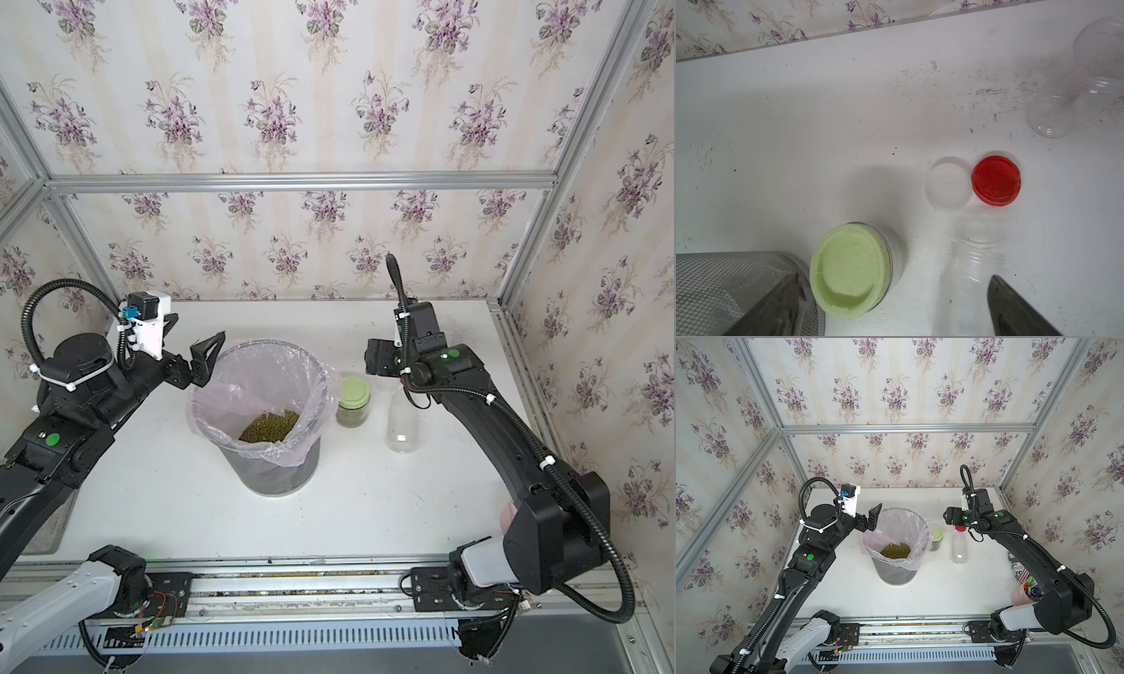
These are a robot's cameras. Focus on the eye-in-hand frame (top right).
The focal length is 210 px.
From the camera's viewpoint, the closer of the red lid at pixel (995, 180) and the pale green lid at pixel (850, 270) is the pale green lid.
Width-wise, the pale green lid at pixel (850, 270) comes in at 82 millimetres.
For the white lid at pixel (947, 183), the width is 66 millimetres.
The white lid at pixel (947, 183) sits 297 millimetres from the camera.
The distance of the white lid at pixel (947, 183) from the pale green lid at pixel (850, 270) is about 170 millimetres.
